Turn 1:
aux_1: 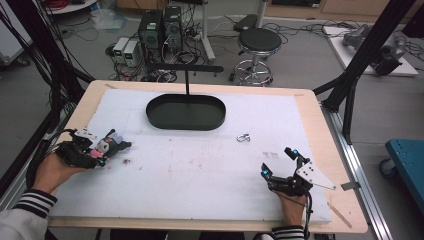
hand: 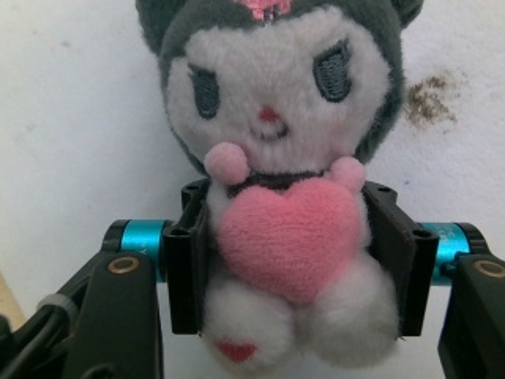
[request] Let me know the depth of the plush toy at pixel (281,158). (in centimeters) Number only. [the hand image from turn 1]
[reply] 7
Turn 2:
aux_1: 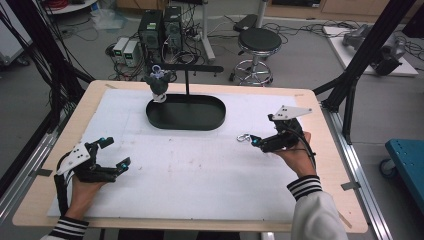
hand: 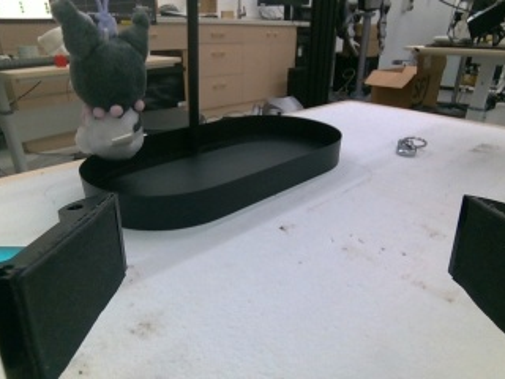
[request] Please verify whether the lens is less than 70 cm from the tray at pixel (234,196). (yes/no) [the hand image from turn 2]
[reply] yes
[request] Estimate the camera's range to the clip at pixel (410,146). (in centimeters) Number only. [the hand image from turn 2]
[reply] 44
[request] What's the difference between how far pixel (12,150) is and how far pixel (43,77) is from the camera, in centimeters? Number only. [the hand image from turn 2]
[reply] 35
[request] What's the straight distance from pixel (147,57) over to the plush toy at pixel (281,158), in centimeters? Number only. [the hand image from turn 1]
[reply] 11
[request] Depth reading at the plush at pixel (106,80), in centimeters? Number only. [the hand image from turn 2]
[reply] 29
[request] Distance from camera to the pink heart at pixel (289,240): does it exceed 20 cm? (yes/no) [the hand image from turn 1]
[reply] no
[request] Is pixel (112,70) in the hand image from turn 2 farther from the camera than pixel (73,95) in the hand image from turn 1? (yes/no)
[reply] yes
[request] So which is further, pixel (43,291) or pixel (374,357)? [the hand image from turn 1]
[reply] pixel (43,291)
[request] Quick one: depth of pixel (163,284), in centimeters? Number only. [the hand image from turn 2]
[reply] 20
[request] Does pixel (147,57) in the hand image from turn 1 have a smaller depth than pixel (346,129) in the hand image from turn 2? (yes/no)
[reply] yes
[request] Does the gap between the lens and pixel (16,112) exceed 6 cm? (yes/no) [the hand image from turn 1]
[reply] yes
